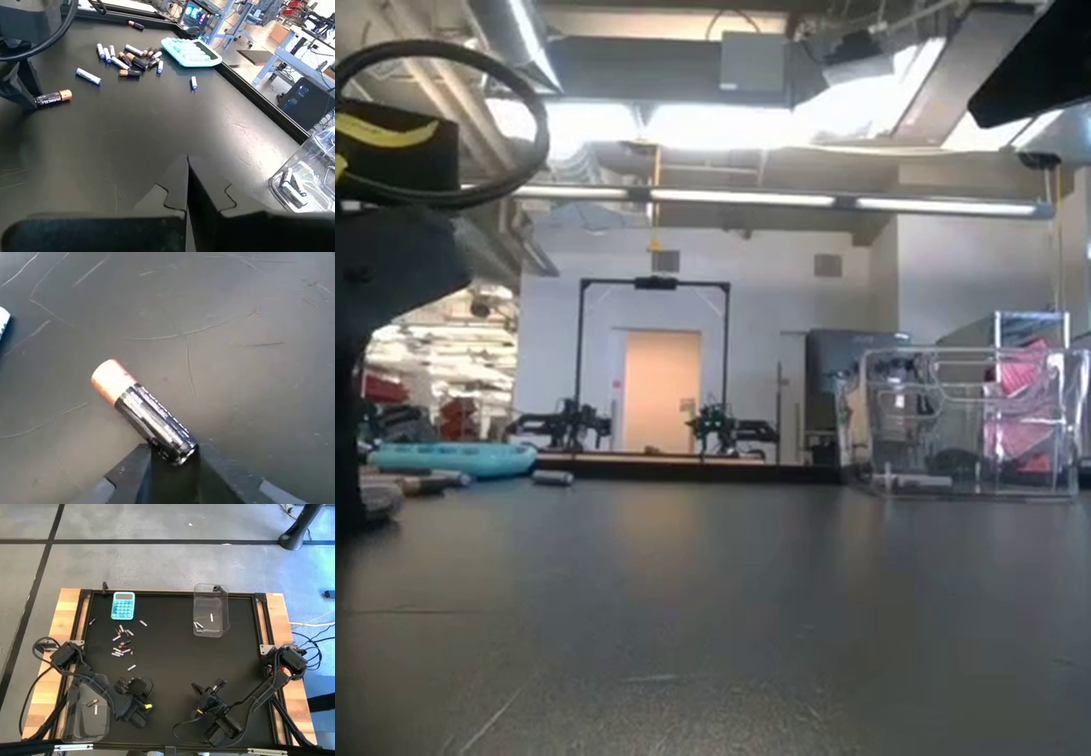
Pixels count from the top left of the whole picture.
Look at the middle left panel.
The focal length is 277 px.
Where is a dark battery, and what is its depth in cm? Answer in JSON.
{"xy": [146, 415], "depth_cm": 10.4}
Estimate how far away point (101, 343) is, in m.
0.121
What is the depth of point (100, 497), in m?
0.065
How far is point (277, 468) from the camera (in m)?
0.099
